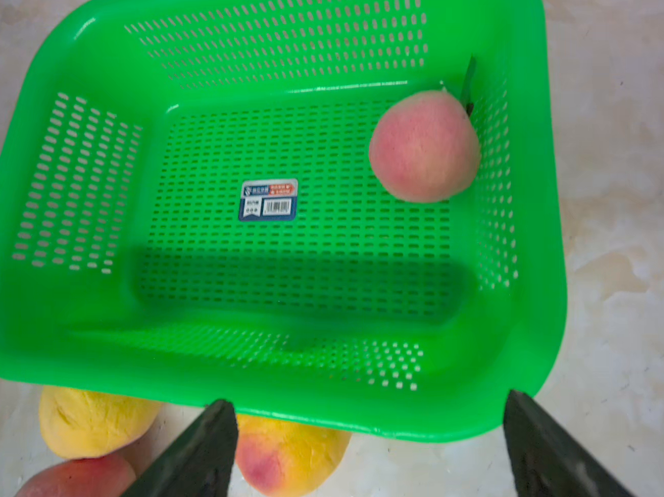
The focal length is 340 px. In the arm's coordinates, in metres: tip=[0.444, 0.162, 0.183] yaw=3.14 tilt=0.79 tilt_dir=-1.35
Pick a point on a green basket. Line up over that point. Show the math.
Green basket: pixel (22, 148)
Where the gripper would land: (407, 383)
Offset right in the picture ≈ -0.287 m
Offset up in the picture ≈ 0.147 m
Picture right, in the arm's axes = (cos(yaw), sin(yaw)) = (cos(3.14), sin(3.14)) = (-1.000, 0.002)
Picture up, in the arm's axes = (-sin(yaw), cos(yaw)) = (-0.002, -1.000)
Move = offset right · picture right + offset up · picture up = -0.287 · (-1.000, 0.002) + 0.147 · (-0.002, -1.000) = (0.287, -0.148) m
Target = tip + move = (0.444, 0.162) + (0.287, -0.148) = (0.731, 0.014) m
Distance to move = √(0.287² + (-0.148)²) = 0.323 m
Lined up to begin with (within 0.02 m)? 0.323 ≥ 0.02, so no
